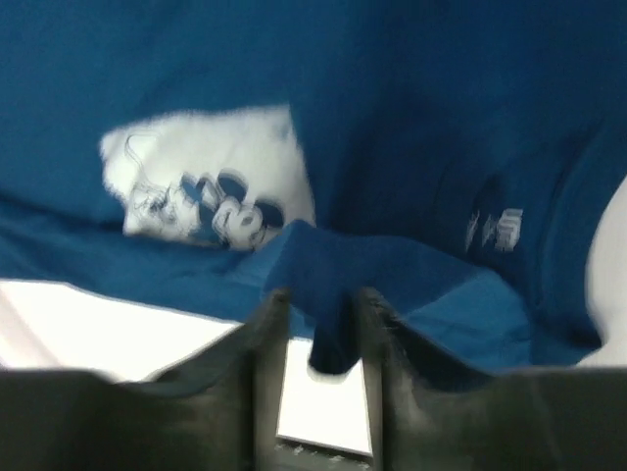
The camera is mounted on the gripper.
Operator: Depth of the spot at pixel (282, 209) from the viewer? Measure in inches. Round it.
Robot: approximately 12 inches
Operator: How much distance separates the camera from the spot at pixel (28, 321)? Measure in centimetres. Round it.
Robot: approximately 59 centimetres
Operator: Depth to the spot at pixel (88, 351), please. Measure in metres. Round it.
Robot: approximately 0.57 metres
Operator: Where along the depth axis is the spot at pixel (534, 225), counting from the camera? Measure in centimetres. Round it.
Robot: approximately 24 centimetres
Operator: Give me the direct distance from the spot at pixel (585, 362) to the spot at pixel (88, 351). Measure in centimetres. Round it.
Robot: approximately 57 centimetres
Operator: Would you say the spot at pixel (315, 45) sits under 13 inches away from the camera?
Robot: yes
